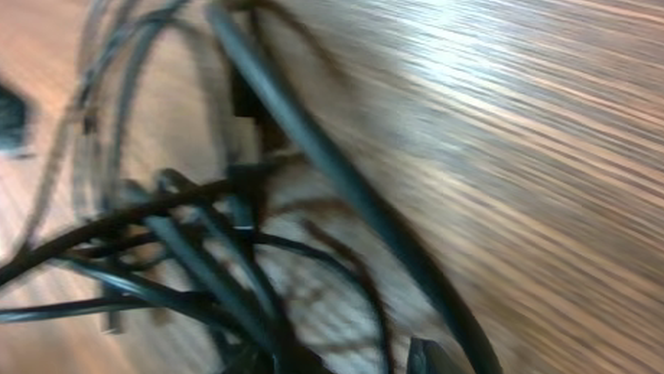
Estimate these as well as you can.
The camera's distance to the surface at (400, 116) comes out to 13 cm.
Between the surface at (348, 280) and the surface at (98, 46), the one that lies farther from the camera is the surface at (98, 46).
From the lens, the surface at (479, 325) is about 11 cm away.
The surface at (503, 243) is at a depth of 11 cm.
The surface at (98, 46) and the surface at (348, 280) are 19 cm apart.
